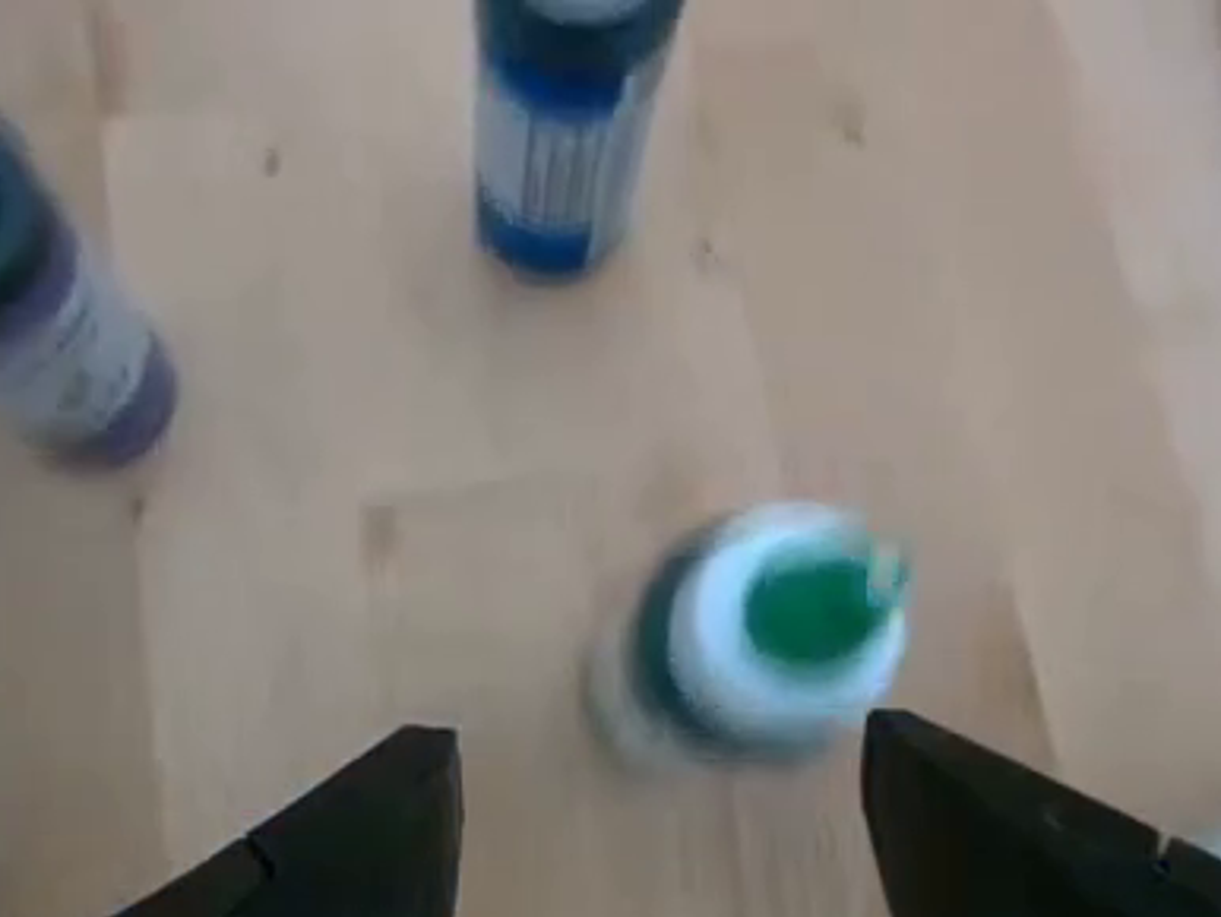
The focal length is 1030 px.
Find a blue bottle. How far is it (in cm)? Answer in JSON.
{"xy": [574, 52], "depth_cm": 15.7}
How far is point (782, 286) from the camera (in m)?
0.23
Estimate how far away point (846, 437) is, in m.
0.23
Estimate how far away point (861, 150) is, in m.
0.24
